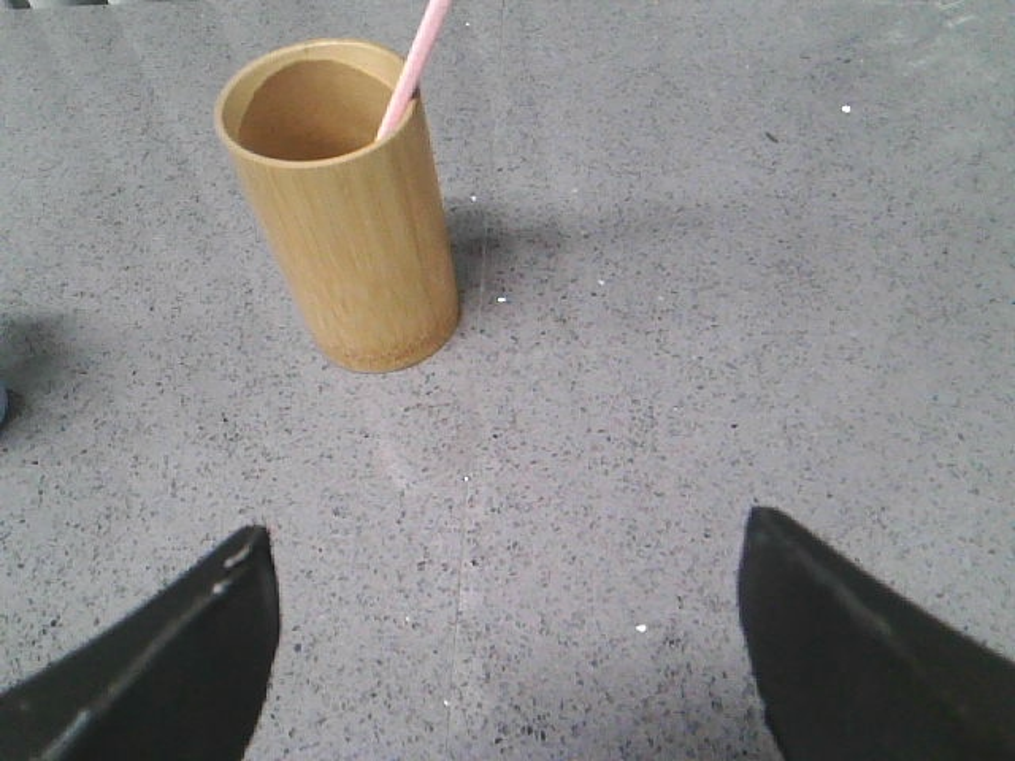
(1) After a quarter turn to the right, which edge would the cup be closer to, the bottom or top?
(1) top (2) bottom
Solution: 1
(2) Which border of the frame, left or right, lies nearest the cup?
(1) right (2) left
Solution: 2
